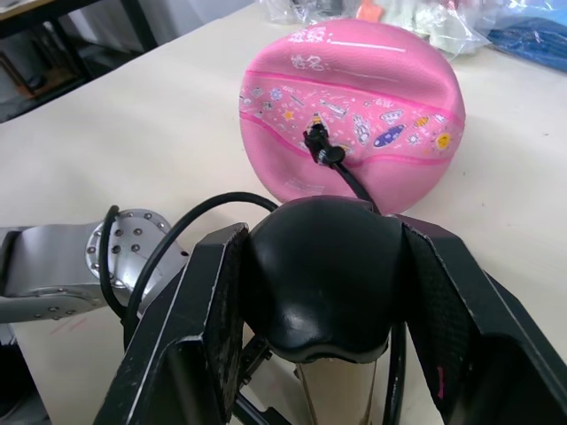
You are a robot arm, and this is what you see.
### What's the z-distance of the black handle near (x=323, y=275) from the camera? No need to be exact. Write numbers in words.
seven centimetres

### What's farther from the viewpoint: point (x=373, y=163) or point (x=308, y=350)?
point (x=373, y=163)

### How far away does point (x=87, y=410) sit from the point where this was shot? No need to be exact. Write numbers in words.
twenty-four centimetres

